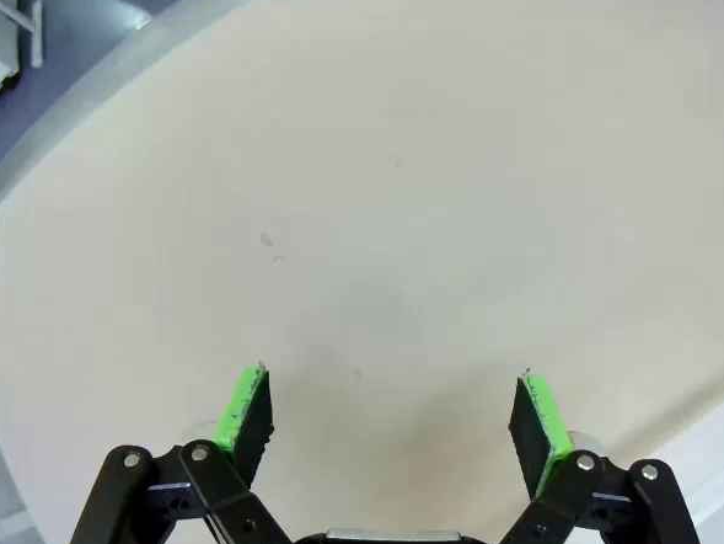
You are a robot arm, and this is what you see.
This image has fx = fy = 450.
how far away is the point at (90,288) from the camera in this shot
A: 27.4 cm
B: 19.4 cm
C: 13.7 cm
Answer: A
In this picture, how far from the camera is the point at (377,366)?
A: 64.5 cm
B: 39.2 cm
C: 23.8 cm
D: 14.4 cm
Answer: C
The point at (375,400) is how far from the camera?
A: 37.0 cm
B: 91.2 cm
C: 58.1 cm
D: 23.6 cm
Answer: D
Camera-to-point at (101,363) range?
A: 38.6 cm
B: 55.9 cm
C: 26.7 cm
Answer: C
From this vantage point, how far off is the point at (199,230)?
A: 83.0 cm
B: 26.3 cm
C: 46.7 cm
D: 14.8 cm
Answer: B
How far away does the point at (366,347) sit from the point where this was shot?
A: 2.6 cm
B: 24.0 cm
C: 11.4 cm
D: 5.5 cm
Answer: B
